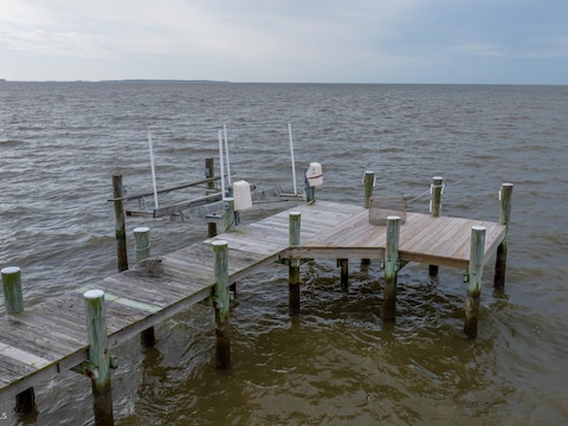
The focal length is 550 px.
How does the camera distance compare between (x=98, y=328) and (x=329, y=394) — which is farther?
(x=329, y=394)

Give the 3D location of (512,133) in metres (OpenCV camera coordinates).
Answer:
(18.65, -6.51, 43.69)

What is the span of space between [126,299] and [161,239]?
907cm

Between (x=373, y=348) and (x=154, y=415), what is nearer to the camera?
(x=154, y=415)

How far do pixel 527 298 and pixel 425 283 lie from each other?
2.39 metres

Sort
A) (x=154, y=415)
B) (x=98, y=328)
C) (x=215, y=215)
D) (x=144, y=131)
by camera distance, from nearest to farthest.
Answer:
(x=98, y=328) < (x=154, y=415) < (x=215, y=215) < (x=144, y=131)

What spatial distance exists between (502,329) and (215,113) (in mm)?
59017

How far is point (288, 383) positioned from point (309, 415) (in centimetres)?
89

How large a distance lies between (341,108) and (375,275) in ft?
217

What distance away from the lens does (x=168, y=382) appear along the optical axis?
9575mm

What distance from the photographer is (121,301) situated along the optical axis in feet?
28.6

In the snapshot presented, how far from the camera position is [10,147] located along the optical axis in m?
36.5

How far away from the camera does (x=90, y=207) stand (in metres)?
21.4

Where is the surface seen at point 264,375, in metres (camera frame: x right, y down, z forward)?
(-0.33, 2.82, 9.59)

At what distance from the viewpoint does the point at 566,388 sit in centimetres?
916

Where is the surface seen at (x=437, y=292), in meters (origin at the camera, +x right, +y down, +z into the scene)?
(3.65, 1.90, 12.90)

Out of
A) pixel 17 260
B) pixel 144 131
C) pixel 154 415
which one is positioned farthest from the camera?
pixel 144 131

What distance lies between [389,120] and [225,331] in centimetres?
5082

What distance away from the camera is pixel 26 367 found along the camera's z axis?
6876 mm

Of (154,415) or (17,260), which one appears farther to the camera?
(17,260)

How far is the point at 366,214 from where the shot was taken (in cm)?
1339

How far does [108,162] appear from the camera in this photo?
102ft

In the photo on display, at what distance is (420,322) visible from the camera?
37.3ft
